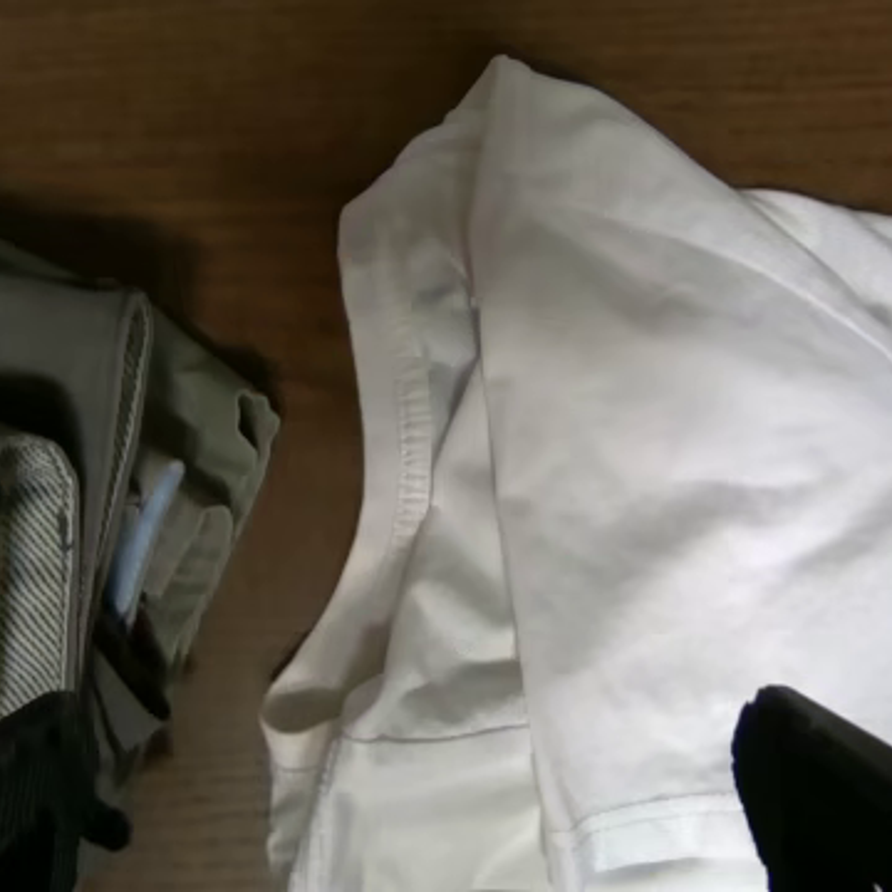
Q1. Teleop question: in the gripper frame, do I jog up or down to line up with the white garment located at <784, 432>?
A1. down

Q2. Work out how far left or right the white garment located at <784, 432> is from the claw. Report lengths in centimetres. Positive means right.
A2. 11.4

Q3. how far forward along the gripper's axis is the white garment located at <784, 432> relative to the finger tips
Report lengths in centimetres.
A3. 15.5

